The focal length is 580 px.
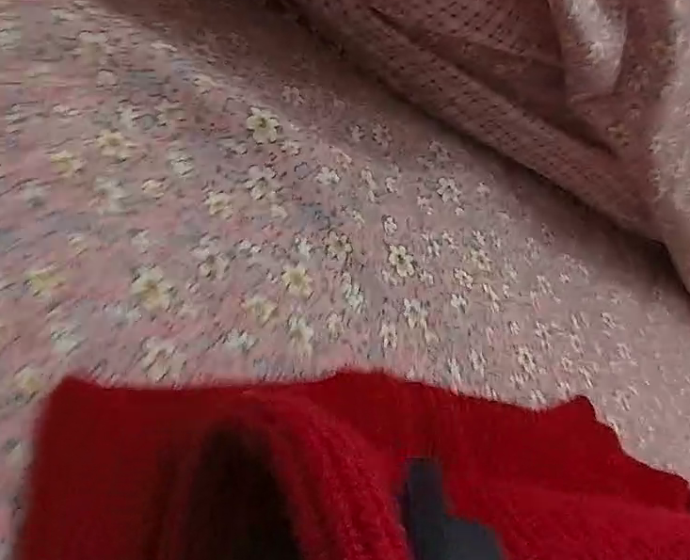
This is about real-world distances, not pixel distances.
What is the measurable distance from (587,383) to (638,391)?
0.201ft

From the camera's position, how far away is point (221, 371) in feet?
0.49

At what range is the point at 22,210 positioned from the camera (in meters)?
0.13

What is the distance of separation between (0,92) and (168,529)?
0.13m

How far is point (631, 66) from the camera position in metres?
0.22

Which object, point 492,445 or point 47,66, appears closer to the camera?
point 47,66

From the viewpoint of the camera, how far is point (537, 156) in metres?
0.28

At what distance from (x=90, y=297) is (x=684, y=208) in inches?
11.35

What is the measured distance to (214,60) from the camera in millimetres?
198

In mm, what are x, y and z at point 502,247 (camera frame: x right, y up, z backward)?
(72, 16, -258)

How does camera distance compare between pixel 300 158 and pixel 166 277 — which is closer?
pixel 166 277

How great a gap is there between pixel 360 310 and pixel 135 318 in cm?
7.5

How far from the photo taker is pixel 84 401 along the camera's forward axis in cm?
12.3

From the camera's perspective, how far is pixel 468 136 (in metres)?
0.28

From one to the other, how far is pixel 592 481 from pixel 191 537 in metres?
0.17

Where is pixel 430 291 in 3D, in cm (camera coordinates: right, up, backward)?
(3.2, -0.4, -21.3)

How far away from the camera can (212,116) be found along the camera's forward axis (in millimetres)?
181

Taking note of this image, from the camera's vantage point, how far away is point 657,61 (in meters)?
0.21

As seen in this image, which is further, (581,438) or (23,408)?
(581,438)

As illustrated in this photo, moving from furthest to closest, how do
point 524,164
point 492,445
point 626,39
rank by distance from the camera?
point 524,164, point 626,39, point 492,445

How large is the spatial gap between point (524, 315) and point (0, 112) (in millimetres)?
215

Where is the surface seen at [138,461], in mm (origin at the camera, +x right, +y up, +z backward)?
(-45, -38, -114)

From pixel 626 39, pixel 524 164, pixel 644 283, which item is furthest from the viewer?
pixel 644 283
